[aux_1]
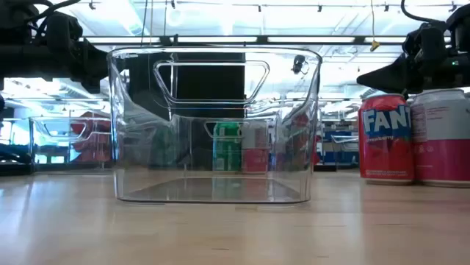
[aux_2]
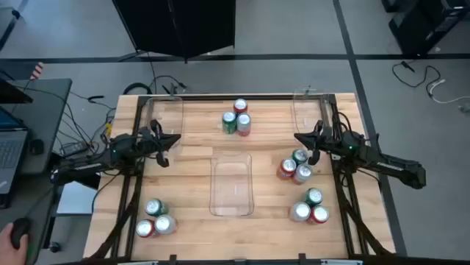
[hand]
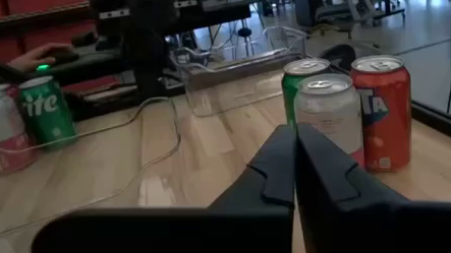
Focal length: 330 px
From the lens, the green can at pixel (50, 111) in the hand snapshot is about fifty-six centimetres away.
